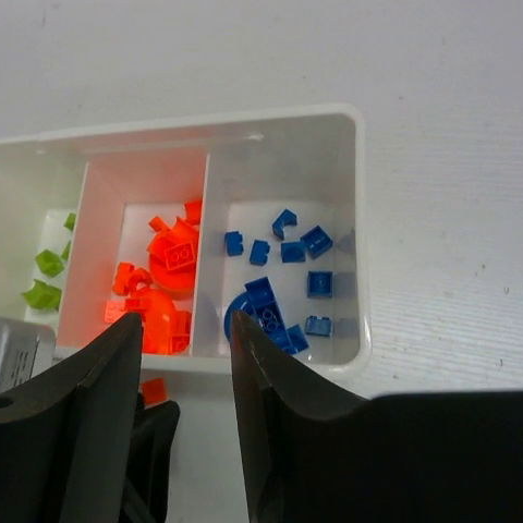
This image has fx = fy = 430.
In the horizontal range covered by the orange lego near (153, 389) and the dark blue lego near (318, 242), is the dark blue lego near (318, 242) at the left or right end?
Right.
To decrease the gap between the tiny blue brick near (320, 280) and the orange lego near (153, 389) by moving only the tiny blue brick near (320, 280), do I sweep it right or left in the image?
Left.
